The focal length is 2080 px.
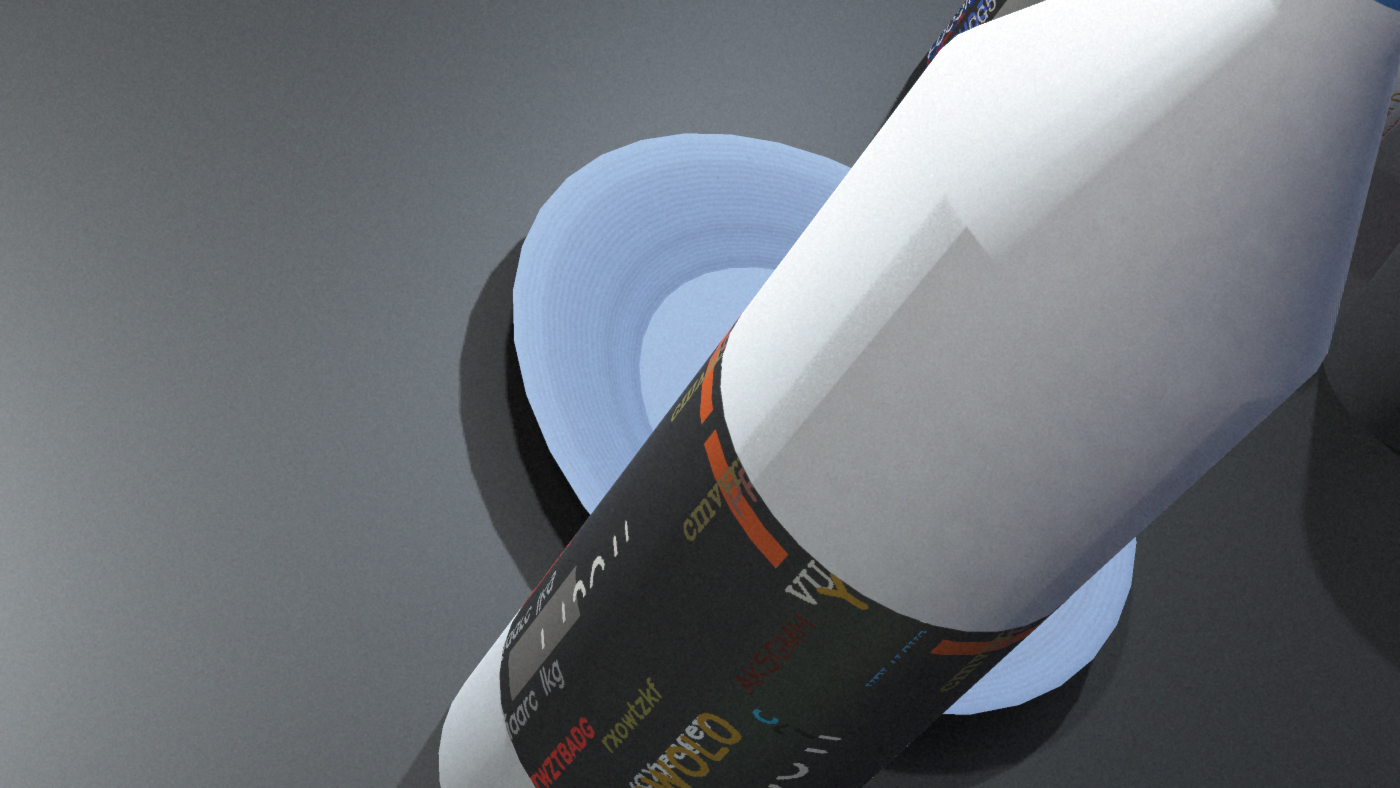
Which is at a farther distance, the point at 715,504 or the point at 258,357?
the point at 258,357

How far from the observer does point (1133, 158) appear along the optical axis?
335 millimetres

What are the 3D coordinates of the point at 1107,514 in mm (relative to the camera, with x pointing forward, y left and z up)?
(375, -73, -22)

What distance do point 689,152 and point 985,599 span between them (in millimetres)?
312

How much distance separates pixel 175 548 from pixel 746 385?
186 mm

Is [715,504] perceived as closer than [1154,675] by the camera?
Yes

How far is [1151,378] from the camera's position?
0.344 m

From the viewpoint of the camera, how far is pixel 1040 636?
2.031 feet

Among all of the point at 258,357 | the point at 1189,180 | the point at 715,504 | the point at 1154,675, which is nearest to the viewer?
the point at 1189,180

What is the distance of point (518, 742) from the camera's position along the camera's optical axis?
1.565ft

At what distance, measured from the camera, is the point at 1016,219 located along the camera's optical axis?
1.124ft

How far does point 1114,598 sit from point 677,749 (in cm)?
23.8

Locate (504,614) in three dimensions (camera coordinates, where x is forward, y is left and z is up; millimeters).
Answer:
(551, 52, -58)

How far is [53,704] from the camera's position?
0.477m

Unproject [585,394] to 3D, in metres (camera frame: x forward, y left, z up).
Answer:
(0.596, 0.033, 0.000)

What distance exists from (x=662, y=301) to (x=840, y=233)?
27.0 cm

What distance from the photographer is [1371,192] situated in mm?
898

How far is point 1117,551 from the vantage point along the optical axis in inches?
15.68

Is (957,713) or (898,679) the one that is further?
(957,713)

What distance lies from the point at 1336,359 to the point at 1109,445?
46.8 centimetres

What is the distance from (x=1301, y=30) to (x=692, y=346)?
331mm

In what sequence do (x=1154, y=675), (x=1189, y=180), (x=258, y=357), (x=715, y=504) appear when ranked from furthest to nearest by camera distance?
(x=1154, y=675)
(x=258, y=357)
(x=715, y=504)
(x=1189, y=180)

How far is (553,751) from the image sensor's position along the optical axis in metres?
0.467
